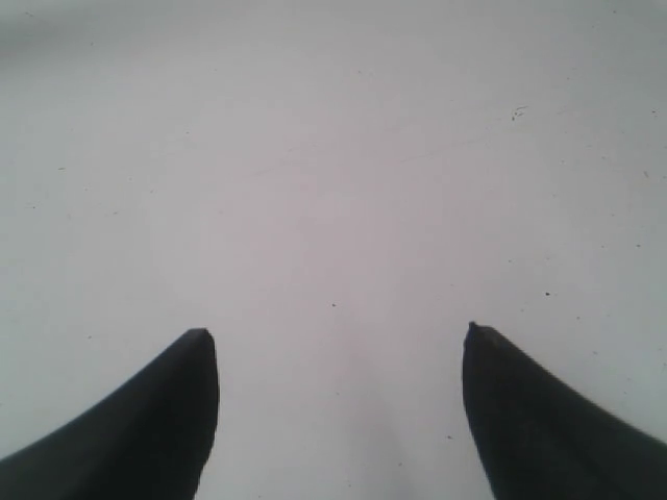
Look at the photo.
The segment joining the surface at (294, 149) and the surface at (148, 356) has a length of 16.7 centimetres.
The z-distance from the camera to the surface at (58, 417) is 22.6 centimetres.
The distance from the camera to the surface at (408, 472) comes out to 20.5 centimetres.
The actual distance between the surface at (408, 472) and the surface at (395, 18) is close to 39.4 centimetres.
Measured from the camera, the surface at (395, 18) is 47.3 centimetres away.
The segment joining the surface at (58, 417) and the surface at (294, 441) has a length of 10.4 centimetres.
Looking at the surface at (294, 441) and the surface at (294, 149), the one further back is the surface at (294, 149).
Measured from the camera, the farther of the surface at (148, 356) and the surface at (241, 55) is the surface at (241, 55).
